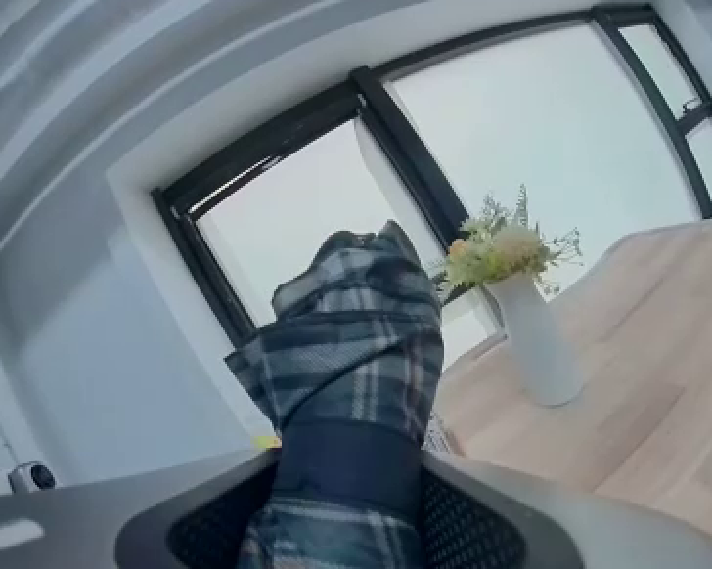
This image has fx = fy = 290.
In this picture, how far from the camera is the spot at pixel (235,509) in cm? 7.0
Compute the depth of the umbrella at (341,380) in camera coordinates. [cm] 9.3
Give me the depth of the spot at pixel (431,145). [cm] 107.6
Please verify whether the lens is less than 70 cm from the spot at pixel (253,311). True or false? False.
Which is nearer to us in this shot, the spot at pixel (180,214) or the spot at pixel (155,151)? spot at pixel (155,151)
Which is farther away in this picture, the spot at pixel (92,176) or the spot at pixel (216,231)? spot at pixel (216,231)
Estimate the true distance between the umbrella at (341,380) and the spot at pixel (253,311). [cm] 104.9
